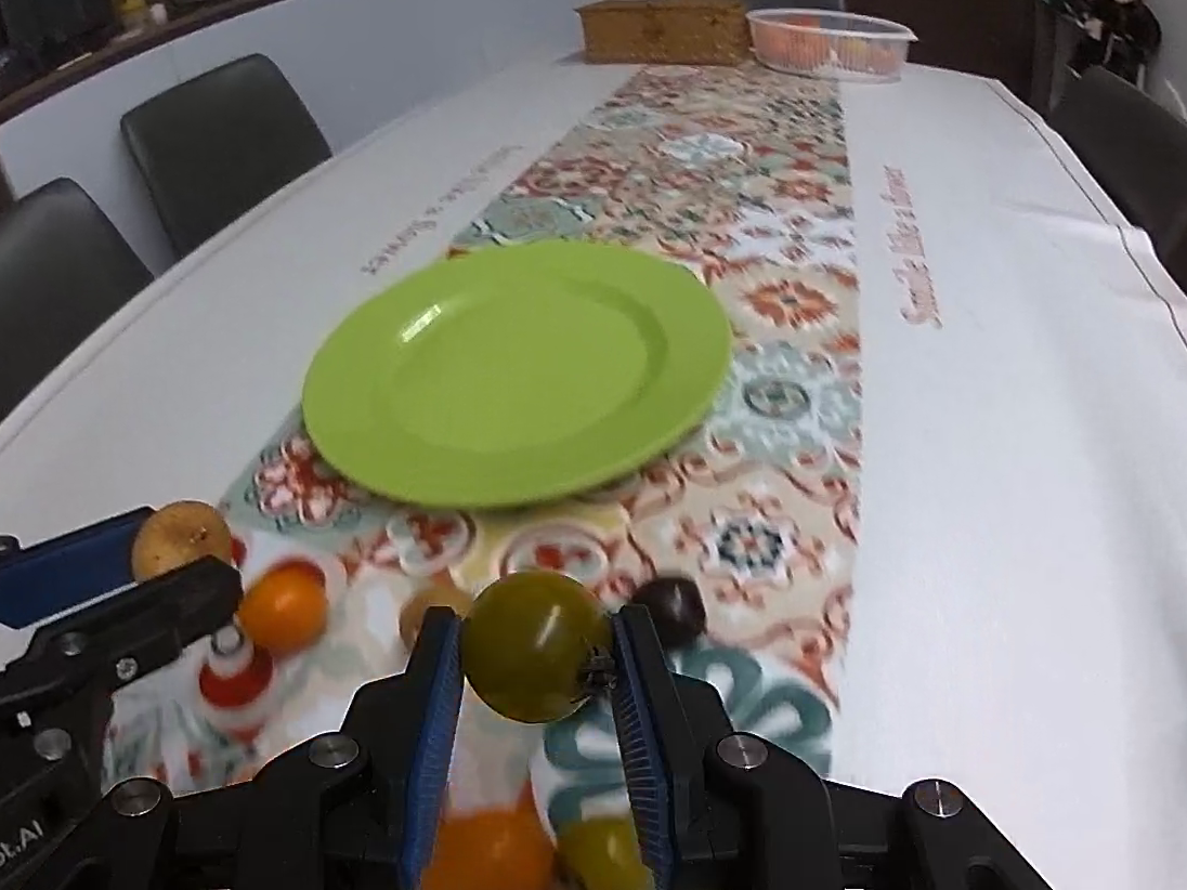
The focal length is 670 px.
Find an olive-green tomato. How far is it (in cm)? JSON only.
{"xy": [536, 648], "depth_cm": 11.0}
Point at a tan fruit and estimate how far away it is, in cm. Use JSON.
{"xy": [182, 538], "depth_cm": 14.7}
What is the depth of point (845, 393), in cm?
30.4
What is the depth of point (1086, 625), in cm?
18.8
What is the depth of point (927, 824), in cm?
6.0
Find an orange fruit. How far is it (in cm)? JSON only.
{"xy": [282, 609], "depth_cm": 23.1}
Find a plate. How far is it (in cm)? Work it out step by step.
Pixel: (513, 375)
Opposite edges: (300, 400), (732, 350)
Span in the image = √((732 − 300)² + (400 − 350)²) = 435 px
Actual span ≈ 21.6 cm
Depth = focal length × actual span / span in the image = 670 × 21.6 / 435 = 33.3 cm
